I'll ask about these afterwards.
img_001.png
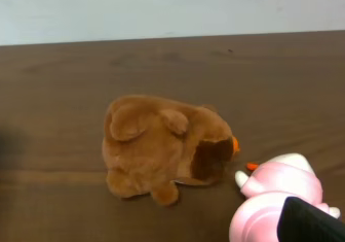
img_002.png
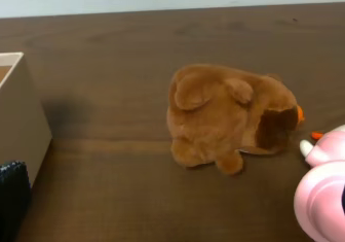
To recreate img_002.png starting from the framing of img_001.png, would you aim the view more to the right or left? Left
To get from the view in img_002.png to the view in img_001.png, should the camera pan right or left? Right
